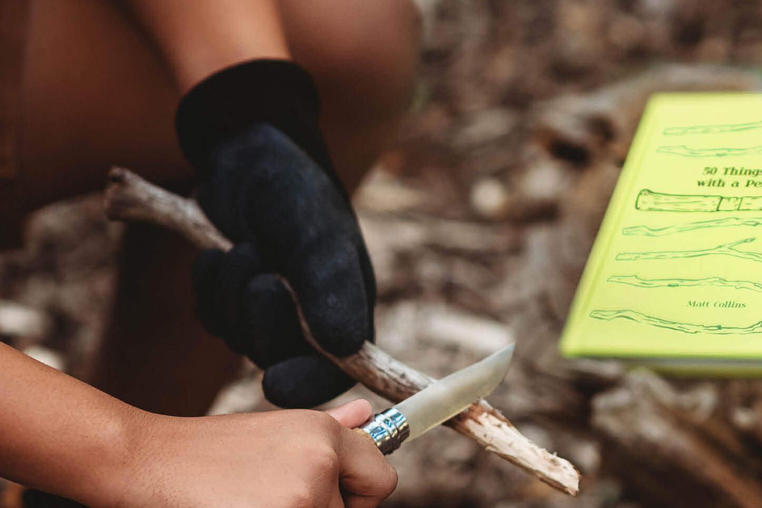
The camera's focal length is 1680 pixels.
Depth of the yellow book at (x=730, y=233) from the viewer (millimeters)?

Roughly 720mm from the viewpoint.

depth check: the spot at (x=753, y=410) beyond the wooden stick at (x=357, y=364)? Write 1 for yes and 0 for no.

1

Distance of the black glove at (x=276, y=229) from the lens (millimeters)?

The camera is 698mm from the black glove at (x=276, y=229).

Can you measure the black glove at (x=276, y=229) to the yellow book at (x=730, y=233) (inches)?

About 7.6in.

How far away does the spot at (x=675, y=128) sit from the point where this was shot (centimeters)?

Close to 78.3cm.

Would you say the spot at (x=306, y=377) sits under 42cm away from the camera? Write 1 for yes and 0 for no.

0

